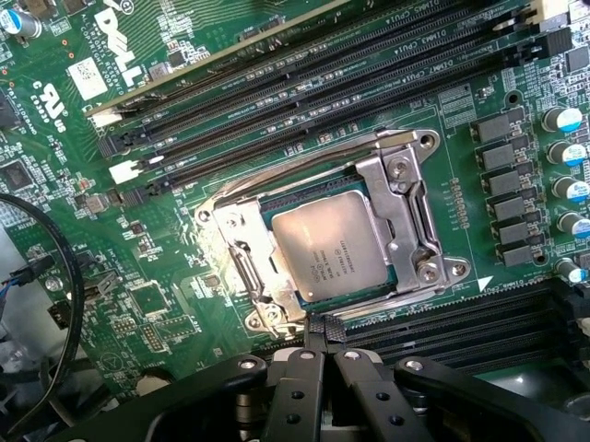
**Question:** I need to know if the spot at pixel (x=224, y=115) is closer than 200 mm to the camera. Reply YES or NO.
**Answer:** YES.

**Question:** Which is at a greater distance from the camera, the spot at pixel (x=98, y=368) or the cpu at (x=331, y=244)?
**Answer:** The spot at pixel (x=98, y=368).

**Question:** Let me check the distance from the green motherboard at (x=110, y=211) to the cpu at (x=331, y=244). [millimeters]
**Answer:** Around 100 mm.

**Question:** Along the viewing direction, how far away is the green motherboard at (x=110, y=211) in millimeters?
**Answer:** Around 162 mm.

